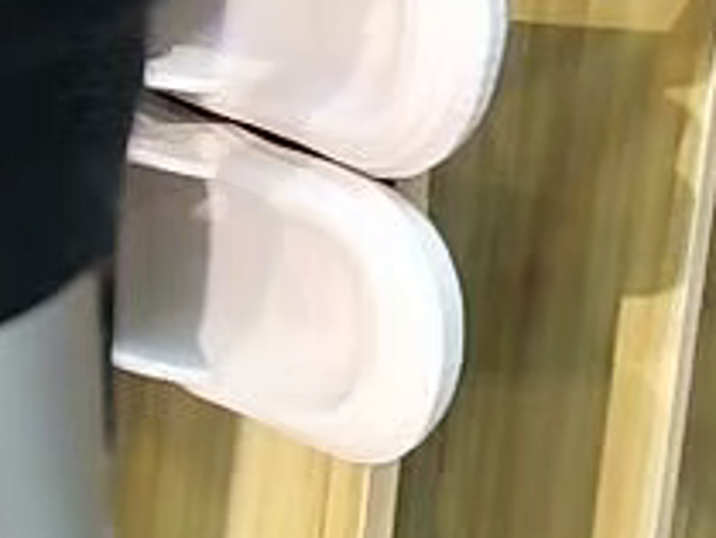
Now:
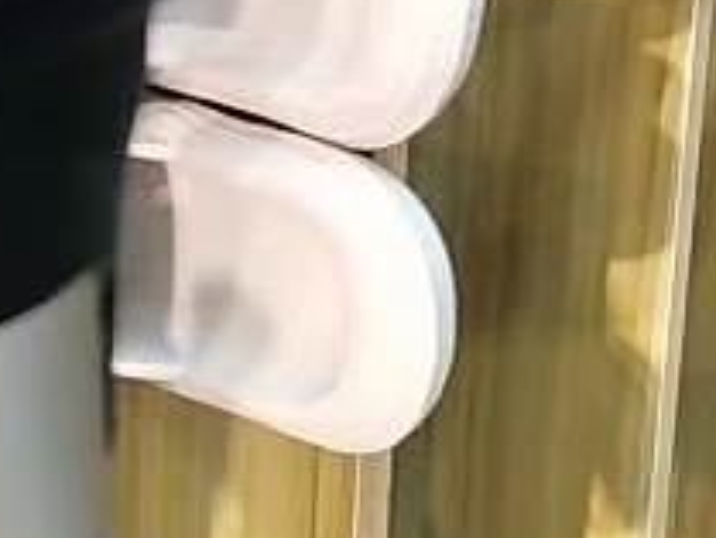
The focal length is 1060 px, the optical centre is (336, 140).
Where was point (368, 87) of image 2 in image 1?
[393, 117]
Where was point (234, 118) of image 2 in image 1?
[270, 142]
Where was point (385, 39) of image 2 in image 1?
[410, 74]
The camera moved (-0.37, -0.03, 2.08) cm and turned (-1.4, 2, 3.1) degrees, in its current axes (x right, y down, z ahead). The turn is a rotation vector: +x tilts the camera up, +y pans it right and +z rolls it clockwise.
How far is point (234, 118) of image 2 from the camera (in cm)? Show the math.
Same point in image 1: (270, 142)
Lens distortion: small
Corrected for the turn = (270, 142) rotated by (1.4, -2, -3.1) degrees = (232, 121)
Shift in y = 121 − 118 = 3 px, too small to triangulate
Depth by eye ≈ 33.0 cm
